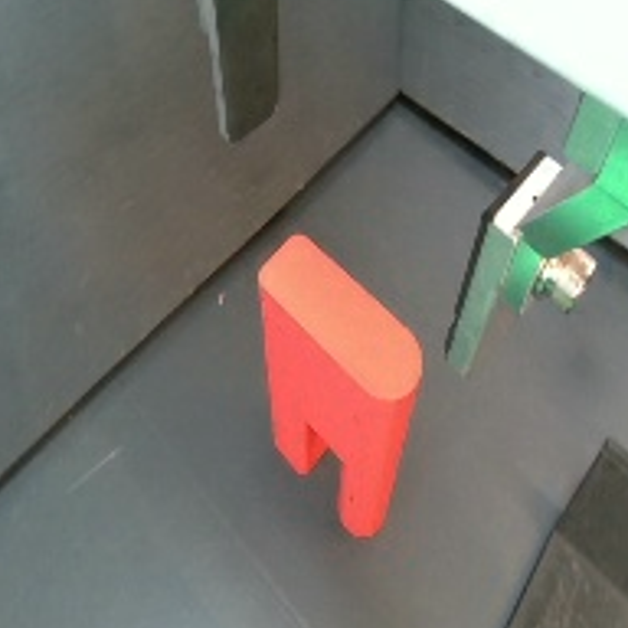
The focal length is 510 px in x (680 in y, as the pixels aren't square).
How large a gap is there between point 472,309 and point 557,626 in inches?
6.16

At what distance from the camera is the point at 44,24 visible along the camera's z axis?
25.2 centimetres

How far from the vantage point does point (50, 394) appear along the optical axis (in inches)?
10.18

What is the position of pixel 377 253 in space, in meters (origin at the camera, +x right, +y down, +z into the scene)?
(0.040, -0.029, 0.324)

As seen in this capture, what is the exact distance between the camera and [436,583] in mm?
234

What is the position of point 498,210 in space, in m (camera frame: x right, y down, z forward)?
(0.038, -0.016, 0.104)

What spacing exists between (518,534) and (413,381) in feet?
0.396

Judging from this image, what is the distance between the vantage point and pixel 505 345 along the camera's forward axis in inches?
11.52

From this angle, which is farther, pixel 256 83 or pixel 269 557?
pixel 269 557

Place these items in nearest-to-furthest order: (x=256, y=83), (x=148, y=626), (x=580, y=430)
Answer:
(x=256, y=83) < (x=148, y=626) < (x=580, y=430)

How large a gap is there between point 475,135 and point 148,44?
0.217 m

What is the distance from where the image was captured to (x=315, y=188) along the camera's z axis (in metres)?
0.348

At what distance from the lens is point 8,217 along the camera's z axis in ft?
0.808

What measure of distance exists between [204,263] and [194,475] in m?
0.094

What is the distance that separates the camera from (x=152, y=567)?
237mm

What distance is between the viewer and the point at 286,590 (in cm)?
23.3

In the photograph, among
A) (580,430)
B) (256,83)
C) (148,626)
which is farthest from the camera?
(580,430)

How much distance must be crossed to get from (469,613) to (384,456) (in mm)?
86

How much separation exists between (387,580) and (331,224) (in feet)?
0.558

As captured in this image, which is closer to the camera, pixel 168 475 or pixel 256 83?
pixel 256 83

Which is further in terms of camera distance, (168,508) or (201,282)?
(201,282)

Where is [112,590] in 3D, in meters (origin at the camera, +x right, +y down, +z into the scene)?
(-0.092, 0.095, 0.232)

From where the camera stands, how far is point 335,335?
17.4 cm
